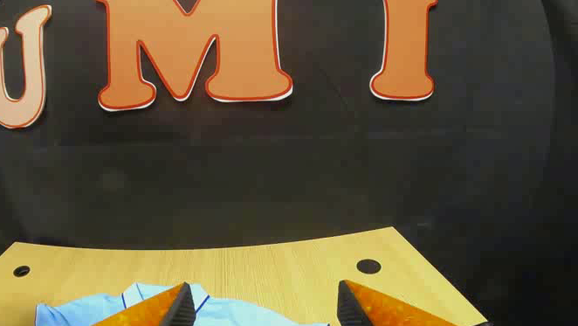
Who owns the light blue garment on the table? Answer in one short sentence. I can't tell who owns it from the photo.
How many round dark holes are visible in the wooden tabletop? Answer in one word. Two
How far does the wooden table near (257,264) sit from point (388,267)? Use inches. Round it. 11
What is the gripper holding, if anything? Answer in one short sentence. The gripper's fingers are apart and it doesn't appear to be holding anything.
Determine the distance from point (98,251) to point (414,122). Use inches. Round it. 32
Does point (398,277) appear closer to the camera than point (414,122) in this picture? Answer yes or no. yes
